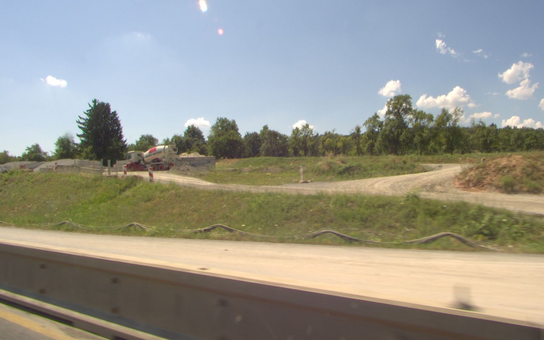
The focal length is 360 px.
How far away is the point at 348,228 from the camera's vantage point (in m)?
14.2

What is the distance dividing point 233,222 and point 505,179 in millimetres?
13825

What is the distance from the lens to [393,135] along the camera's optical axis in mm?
75745

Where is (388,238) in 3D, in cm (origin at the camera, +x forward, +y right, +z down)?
(1271, 419, 237)

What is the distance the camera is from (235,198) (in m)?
19.0

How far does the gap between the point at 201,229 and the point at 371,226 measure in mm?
6575

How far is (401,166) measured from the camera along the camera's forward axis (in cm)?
3128

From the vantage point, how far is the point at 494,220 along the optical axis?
12072 mm

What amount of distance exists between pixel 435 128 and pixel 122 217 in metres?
67.5

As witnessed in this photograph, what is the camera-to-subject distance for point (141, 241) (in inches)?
472

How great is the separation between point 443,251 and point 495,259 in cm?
166

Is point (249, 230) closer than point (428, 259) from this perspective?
No

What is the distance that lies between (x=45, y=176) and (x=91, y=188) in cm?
949

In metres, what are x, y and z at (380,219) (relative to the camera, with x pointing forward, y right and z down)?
(14.06, 4.32, 1.90)

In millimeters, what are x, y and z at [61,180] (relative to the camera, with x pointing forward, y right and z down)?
(31799, -17851, 888)

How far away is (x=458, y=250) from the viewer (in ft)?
31.4

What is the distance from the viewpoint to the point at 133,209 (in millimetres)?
20962

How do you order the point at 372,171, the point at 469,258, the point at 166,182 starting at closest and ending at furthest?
1. the point at 469,258
2. the point at 166,182
3. the point at 372,171

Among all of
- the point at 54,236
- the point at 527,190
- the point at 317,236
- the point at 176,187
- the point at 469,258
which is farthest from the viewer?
the point at 176,187

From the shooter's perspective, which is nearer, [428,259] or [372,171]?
[428,259]

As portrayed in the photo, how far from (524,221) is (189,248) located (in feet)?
35.3

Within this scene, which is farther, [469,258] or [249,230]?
[249,230]

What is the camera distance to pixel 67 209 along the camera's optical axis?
24.6 metres
